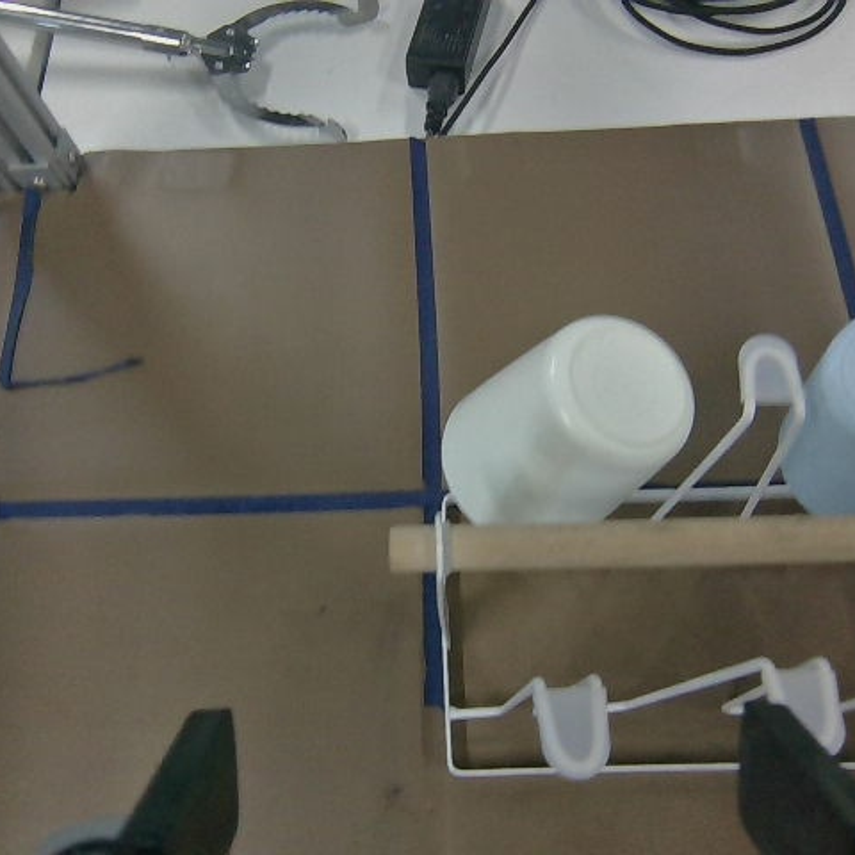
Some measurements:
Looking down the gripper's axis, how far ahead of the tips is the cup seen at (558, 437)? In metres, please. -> That'd be 0.12 m.
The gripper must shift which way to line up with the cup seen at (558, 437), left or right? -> It's right for the cup seen at (558, 437).
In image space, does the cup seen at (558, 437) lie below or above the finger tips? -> The cup seen at (558, 437) appears above the finger tips in the frame.
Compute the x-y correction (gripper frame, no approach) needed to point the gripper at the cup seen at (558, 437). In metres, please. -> Go 0.03 m right and 0.04 m up.
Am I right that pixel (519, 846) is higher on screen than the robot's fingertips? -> No.
